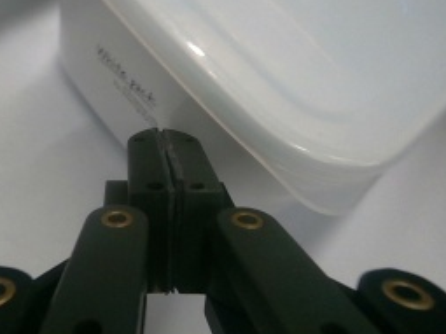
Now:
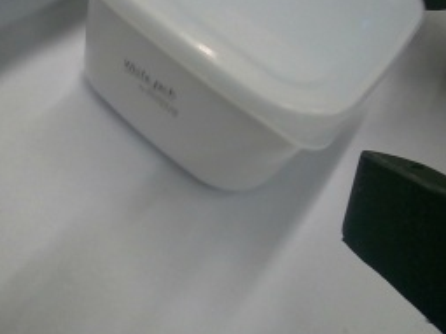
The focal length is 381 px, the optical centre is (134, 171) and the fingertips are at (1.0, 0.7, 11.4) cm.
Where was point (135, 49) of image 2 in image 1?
[111, 36]
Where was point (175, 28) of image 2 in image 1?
[161, 20]
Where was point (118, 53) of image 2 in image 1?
[92, 36]
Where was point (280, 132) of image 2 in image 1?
[278, 176]
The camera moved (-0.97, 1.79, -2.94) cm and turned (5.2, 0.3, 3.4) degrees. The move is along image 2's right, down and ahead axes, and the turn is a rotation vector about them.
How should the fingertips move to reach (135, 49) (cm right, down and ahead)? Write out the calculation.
Same point in image 1: (111, 36)
Lens distortion: small
Corrected for the turn = (111, 36) rotated by (-5.2, -0.3, -3.4) degrees = (103, 75)
Disparity in x = 103 - 135 = -32 px
Pixels from centre = 103 - 134 = -31 px
Depth = (focal length × move right - pixels from centre × move ahead) / disparity = (381 × (-0.97) - (-31) × (-2.94)) / (-32) = (-369.57 - 91.14) / (-32) = -460.71 / (-32) = 14.4 cm
Right of the camera = (x - centre x) × depth / focal length = (135 - 134) × 14.4 / 381 = 0.0 cm
Down from the camera = (y - centre y) × depth / focal length = (49 - 171) × 14.4 / 381 = -4.6 cm
Offset = (right, down, depth) - fingertips = (0.0, -4.6, 14.4) - (1.0, 0.7, 11.4) = (-1.0, -5.3, 3.0) cm
Would the fingertips close on that exact spot? no
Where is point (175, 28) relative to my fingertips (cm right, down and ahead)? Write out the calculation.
Same point in image 1: (161, 20)
Lens distortion: small
Corrected for the turn = (161, 20) rotated by (-5.2, -0.3, -3.4) degrees = (150, 58)
Disparity in y = 58 - 28 = 30 px
Pixels from centre = 58 - 171 = -113 px
Depth = (focal length × move down - pixels from centre × move ahead) / disparity = (381 × 1.79 - (-113) × (-2.94)) / 30 = (681.99 - 332.22) / 30 = 349.77 / 30 = 11.7 cm
Right of the camera = (x - centre x) × depth / focal length = (175 - 134) × 11.7 / 381 = 1.3 cm
Down from the camera = (y - centre y) × depth / focal length = (28 - 171) × 11.7 / 381 = -4.4 cm
Offset = (right, down, depth) - fingertips = (1.3, -4.4, 11.7) - (1.0, 0.7, 11.4) = (0.3, -5.1, 0.3) cm
Would the fingertips close on that exact spot? no
